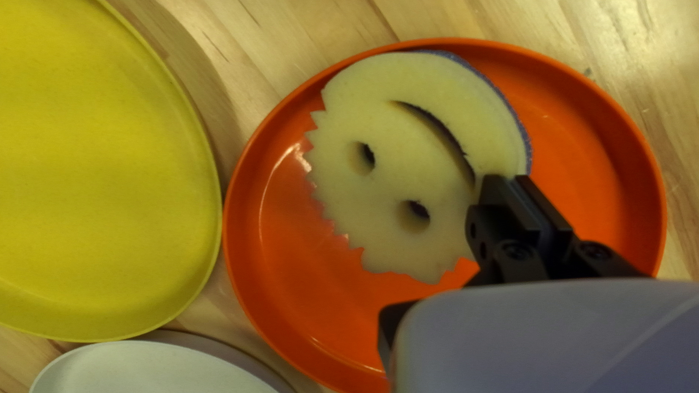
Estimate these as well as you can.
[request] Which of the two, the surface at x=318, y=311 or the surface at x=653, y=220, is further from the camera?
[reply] the surface at x=318, y=311
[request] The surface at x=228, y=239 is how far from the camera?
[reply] about 234 millimetres
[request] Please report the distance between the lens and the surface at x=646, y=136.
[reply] about 209 millimetres
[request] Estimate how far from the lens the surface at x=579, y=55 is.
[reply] about 194 millimetres
